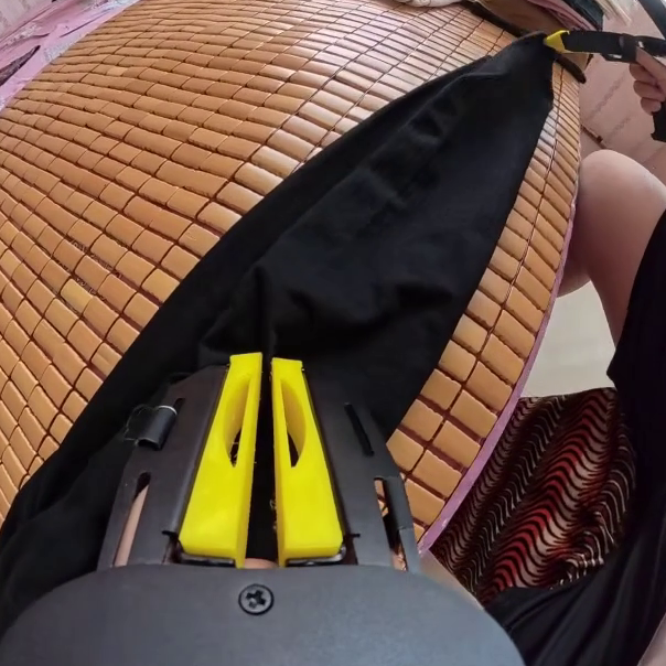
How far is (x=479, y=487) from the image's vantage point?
43.4 cm

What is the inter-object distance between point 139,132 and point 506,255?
36.8 cm

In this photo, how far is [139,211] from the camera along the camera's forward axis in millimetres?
223

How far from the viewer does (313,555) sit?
2.27 inches

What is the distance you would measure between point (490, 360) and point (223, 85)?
0.368 m

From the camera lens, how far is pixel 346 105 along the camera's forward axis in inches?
10.26

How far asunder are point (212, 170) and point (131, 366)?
0.179 meters

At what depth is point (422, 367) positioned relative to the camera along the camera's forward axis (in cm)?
20.8

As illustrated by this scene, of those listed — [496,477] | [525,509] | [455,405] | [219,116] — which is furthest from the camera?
[496,477]

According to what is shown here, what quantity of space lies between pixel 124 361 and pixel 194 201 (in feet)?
0.464

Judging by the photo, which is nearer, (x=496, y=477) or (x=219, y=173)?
(x=219, y=173)

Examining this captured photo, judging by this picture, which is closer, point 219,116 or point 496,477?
point 219,116

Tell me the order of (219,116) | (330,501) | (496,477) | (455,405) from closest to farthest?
(330,501)
(455,405)
(219,116)
(496,477)

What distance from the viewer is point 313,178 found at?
0.228 meters

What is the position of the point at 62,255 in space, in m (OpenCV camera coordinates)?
(-0.243, -0.078, 0.208)

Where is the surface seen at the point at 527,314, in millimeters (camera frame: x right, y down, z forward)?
(158, -16, 228)

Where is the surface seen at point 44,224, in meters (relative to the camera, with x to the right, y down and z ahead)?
(-0.283, -0.120, 0.213)

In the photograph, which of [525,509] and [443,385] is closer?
[443,385]

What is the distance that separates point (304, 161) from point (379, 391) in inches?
7.65

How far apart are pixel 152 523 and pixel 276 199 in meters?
0.223

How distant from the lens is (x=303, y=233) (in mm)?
210

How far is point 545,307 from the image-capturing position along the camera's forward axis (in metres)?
0.233

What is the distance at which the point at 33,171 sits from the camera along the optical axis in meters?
0.225
